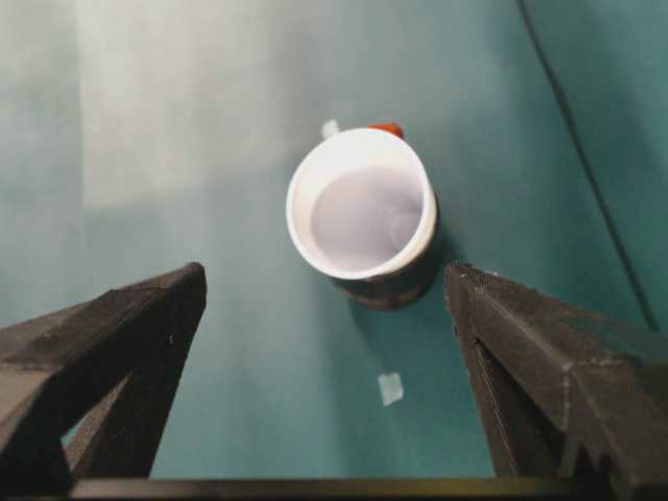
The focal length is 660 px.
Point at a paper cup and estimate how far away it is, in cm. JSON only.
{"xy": [362, 204], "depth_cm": 38.2}
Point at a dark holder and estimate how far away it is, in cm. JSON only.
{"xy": [402, 287], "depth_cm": 34.4}
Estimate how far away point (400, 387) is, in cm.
38.3
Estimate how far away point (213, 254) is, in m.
0.44
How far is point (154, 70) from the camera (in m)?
0.50
